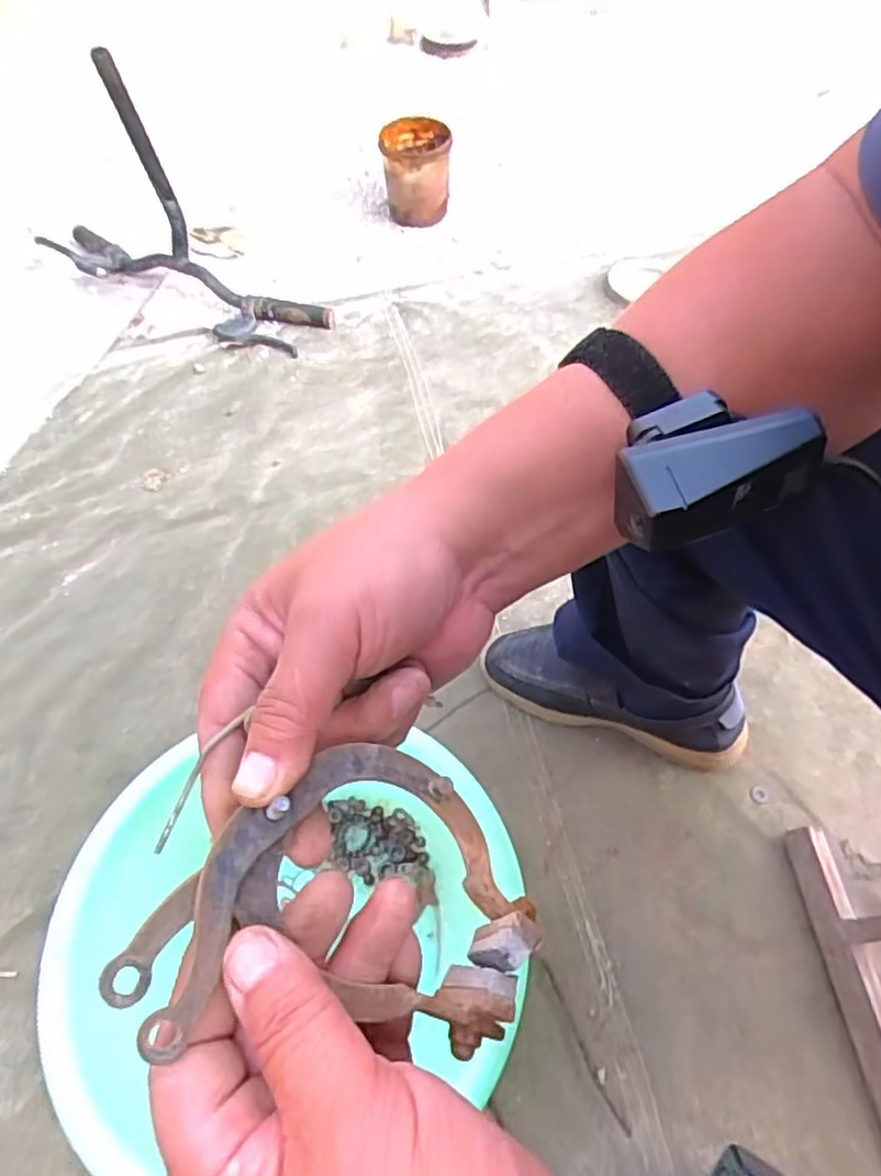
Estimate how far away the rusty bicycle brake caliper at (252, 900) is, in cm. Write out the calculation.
Endpoints: (113, 960), (529, 957)
Physical size ≈ 13.2 cm
Apparent size = √((529 − 113)² + (960 − 957)²) = 416 px
Focal length ≈ 710 px
Distance = focal length × physical size ÷ apparent size = 710 × 13.2 ÷ 416 = 22.5 cm
